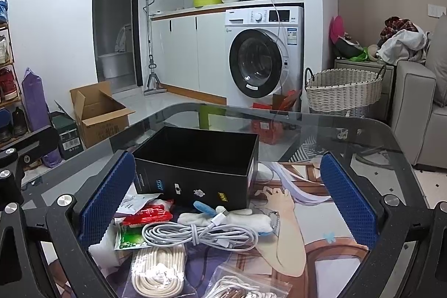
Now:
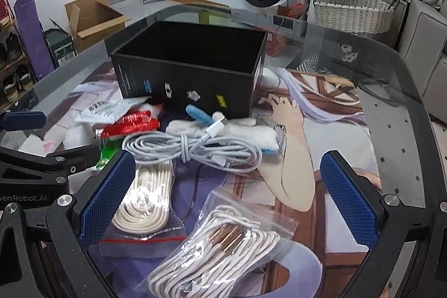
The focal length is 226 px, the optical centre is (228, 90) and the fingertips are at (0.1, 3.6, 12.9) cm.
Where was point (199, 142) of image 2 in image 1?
[206, 229]
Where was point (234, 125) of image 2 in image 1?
[234, 215]
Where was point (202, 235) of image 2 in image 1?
[212, 297]
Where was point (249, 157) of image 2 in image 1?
[247, 239]
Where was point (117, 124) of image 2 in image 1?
[136, 215]
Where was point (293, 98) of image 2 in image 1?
[285, 187]
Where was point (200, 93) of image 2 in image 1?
[204, 191]
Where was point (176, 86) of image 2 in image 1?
[184, 186]
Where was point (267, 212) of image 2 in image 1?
[265, 279]
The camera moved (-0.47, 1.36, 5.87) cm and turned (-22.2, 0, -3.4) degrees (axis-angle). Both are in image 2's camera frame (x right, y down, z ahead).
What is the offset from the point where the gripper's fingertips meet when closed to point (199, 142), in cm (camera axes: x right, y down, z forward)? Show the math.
Same point in image 1: (206, 229)
Lens distortion: too large to triangulate
Depth ≈ 19.3 cm
Right of the camera ≈ -2.5 cm
Down from the camera ≈ 4.6 cm
From the fingertips = (right, down, depth) - fingertips = (-2.5, 4.6, 19.3) - (0.1, 3.6, 12.9) = (-2.6, 1.0, 6.4) cm
If I closed now, would that point be between the fingertips? no
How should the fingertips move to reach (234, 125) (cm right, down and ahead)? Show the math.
Same point in image 1: (234, 215)
Lens distortion: too large to triangulate
Depth ≈ 23.0 cm
Right of the camera = (x - centre x) * depth / focal length = (234 - 228) * 23.0 / 226 = 0.6 cm
Down from the camera = (y - centre y) * depth / focal length = (125 - 90) * 23.0 / 226 = 3.6 cm
From the fingertips = (right, down, depth) - fingertips = (0.6, 3.6, 23.0) - (0.1, 3.6, 12.9) = (0.5, 0.0, 10.1) cm
If I closed now, would that point be between the fingertips? no
